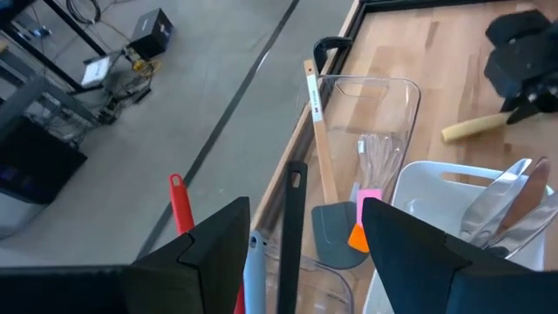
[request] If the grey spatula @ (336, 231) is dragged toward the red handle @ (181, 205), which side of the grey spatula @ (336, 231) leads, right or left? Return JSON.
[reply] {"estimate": "left"}
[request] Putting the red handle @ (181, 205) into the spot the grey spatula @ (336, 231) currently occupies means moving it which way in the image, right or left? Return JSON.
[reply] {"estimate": "right"}
